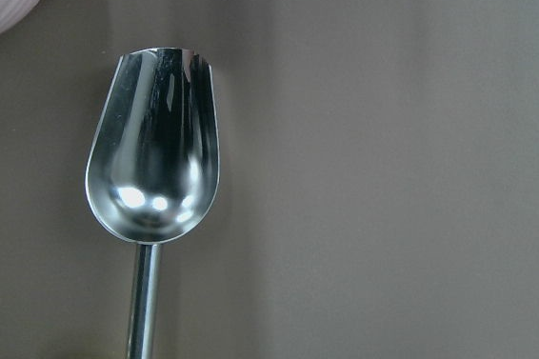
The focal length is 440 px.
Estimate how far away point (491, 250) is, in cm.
36.1
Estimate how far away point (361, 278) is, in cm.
36.6
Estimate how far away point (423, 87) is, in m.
0.350
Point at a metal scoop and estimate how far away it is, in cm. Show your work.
Location: (153, 164)
Edges: (87, 192), (199, 221)
Size in the image = √((199 − 87)² + (221 − 192)²) = 116 px
True size ≈ 8.6 cm
Distance from the camera = focal length × true size / size in the image = 440 × 8.6 / 116 = 32.6 cm
